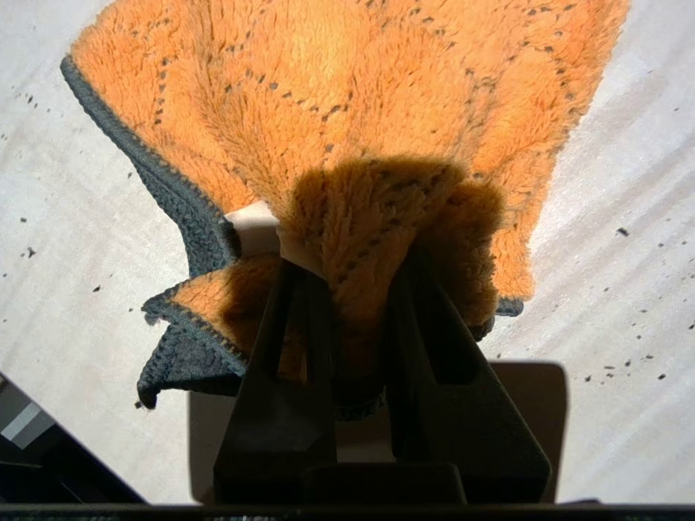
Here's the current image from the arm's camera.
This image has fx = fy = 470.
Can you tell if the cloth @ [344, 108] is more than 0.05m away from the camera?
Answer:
yes
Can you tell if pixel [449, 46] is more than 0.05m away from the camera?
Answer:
yes
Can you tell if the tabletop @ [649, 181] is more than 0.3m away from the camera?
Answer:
no
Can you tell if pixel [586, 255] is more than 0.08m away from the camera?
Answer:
yes
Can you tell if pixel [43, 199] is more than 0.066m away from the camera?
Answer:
yes
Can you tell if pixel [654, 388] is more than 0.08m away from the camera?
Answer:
yes
